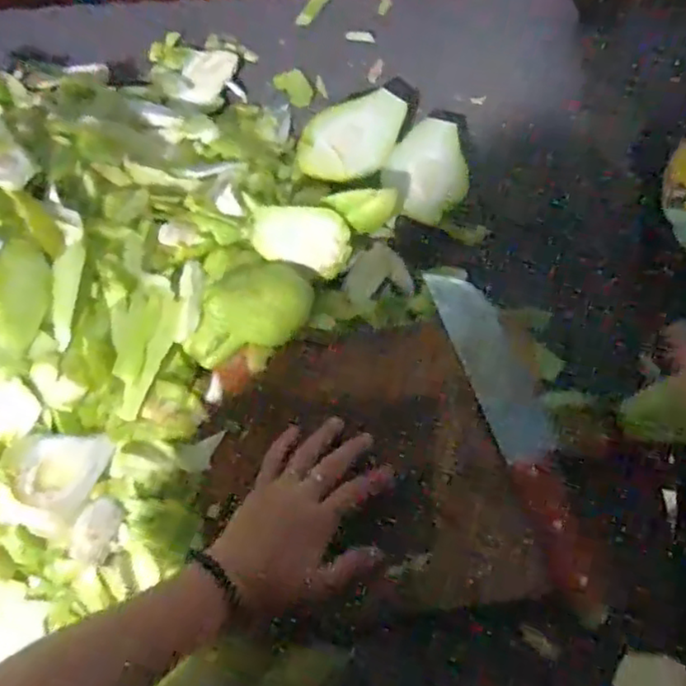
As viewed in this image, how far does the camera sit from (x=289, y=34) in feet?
2.41

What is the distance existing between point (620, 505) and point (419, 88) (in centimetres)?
46.2

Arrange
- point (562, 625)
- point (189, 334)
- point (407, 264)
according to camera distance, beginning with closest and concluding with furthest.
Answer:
point (562, 625) < point (189, 334) < point (407, 264)

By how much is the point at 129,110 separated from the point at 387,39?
29.2cm

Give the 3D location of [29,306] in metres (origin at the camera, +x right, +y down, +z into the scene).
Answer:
(-0.244, -0.029, 0.511)

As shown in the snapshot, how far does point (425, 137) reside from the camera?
638 mm

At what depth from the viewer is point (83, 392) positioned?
1.741 ft

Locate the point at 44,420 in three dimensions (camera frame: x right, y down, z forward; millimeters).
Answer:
(-238, 62, 524)

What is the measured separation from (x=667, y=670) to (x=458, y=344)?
0.29 m

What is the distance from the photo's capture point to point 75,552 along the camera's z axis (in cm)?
50.7

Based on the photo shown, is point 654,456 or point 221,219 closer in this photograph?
point 654,456

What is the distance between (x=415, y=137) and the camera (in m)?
0.64

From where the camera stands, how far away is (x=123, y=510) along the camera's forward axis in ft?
1.73

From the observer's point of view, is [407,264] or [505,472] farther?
[407,264]

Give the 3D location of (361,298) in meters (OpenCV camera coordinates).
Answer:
(0.017, -0.040, 0.603)

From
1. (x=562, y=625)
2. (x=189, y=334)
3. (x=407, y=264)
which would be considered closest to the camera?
(x=562, y=625)

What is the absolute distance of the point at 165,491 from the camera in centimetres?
53.9

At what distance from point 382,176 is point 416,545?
0.33 metres

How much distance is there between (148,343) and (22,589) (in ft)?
0.71

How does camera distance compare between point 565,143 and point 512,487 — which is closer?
point 512,487

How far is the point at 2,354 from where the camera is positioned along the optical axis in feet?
1.66

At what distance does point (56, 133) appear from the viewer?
55.2cm

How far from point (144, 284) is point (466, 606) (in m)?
0.37
